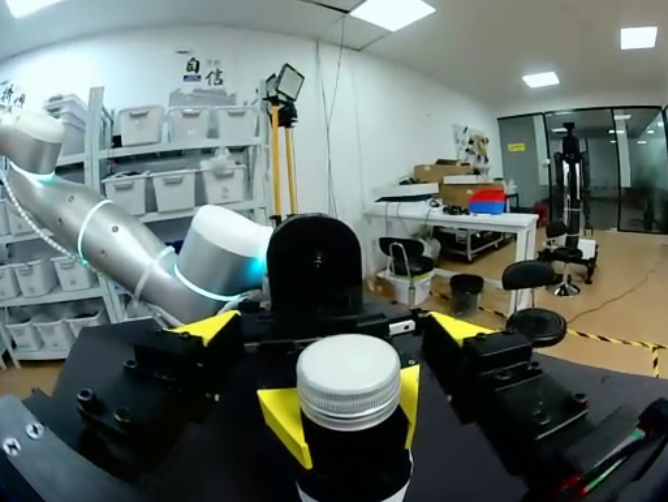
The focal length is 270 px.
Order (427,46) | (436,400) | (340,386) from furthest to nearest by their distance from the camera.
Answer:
(427,46) > (436,400) > (340,386)

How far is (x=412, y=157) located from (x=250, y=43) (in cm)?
228.1

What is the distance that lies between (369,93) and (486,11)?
1.631m

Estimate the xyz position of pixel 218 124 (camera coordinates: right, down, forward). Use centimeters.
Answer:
(-76.1, -80.3, 153.5)

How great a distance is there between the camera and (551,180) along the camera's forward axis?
3949mm

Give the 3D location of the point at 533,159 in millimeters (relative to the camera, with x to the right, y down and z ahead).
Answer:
(3975, -1692, 4178)

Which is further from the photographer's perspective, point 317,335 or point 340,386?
point 317,335

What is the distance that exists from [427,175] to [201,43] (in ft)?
8.951

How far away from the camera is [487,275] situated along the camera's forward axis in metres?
2.538

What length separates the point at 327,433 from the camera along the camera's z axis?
0.273 feet

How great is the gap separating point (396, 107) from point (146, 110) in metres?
2.732

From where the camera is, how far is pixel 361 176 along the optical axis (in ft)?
9.085

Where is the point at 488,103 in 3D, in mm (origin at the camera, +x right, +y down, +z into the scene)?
(3137, -2866, 4283)

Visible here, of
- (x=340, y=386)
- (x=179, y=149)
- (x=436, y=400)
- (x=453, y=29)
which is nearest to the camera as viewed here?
(x=340, y=386)

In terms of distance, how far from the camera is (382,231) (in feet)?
9.806

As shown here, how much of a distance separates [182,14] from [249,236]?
2.459 meters

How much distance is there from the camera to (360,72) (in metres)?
2.584

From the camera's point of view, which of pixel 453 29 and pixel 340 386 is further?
pixel 453 29

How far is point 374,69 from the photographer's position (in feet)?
8.804

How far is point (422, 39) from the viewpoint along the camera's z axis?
223.7 cm

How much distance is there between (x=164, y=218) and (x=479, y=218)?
2019 millimetres

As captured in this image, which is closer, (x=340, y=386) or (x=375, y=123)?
(x=340, y=386)

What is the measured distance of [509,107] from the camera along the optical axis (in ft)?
13.876
